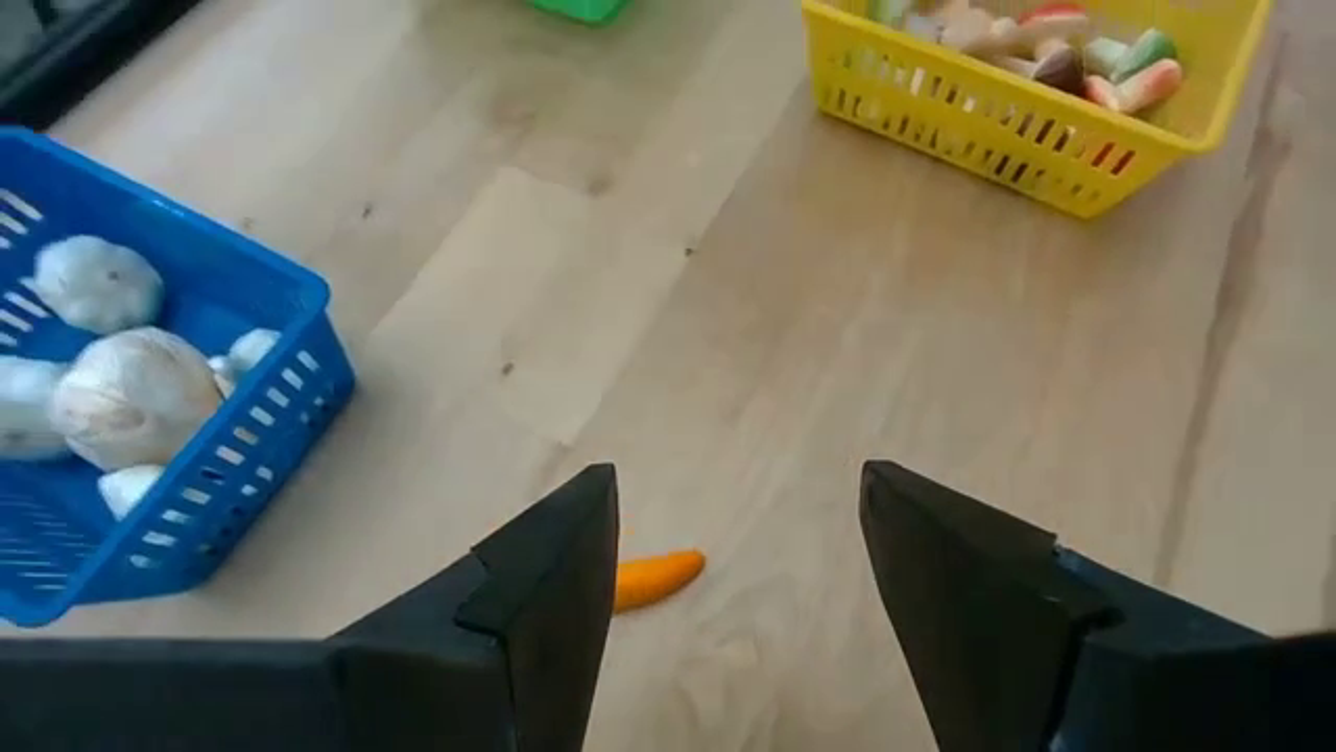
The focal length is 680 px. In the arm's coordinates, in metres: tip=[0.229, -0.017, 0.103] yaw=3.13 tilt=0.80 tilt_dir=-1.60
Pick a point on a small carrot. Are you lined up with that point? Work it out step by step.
Small carrot: pixel (652, 579)
Where the gripper would land if it went straight down: (699, 602)
Gap right in the image ≈ -0.015 m
Gap up in the image ≈ 0.006 m
Image right, in the arm's axes = (cos(yaw), sin(yaw)) = (cos(3.13), sin(3.13)) = (-1.000, 0.012)
Image up, in the arm's axes = (-sin(yaw), cos(yaw)) = (-0.012, -1.000)
Move = gap right × image right + gap up × image up = -0.015 × (-1.000, 0.012) + 0.006 × (-0.012, -1.000) = (0.015, -0.006) m
Goal = tip + move = (0.229, -0.017) + (0.015, -0.006) = (0.244, -0.023) m
Length of the move = √(0.015² + (-0.006)²) = 0.016 m
Lined up (within 0.02 m)? 0.016 < 0.02, so yes
